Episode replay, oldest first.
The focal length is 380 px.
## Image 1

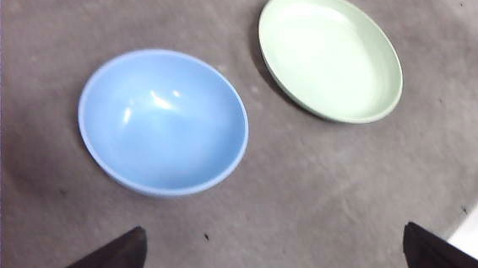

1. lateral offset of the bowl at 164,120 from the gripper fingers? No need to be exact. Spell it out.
Left by one hundred nine millimetres.
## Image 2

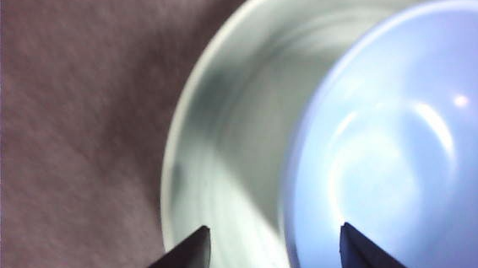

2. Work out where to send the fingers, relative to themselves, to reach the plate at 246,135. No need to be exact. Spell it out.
Left by fourteen millimetres, up by sixteen millimetres, forward by fifty-three millimetres.
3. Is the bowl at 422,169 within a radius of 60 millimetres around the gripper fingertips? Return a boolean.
False
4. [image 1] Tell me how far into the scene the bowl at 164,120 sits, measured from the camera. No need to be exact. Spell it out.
Three hundred sixty-eight millimetres.
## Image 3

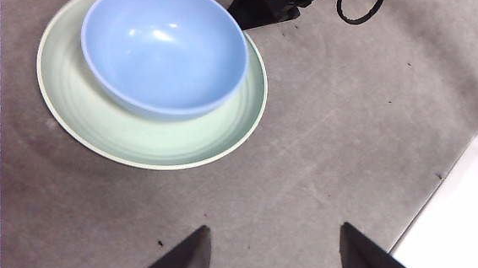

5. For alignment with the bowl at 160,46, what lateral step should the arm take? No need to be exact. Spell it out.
Left by one hundred seventeen millimetres.
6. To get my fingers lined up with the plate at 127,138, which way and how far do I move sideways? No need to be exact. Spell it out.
Left by one hundred thirty millimetres.
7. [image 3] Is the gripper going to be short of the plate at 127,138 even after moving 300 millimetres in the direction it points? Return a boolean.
False
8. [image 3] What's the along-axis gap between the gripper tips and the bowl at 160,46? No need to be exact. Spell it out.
Two hundred eighty-eight millimetres.
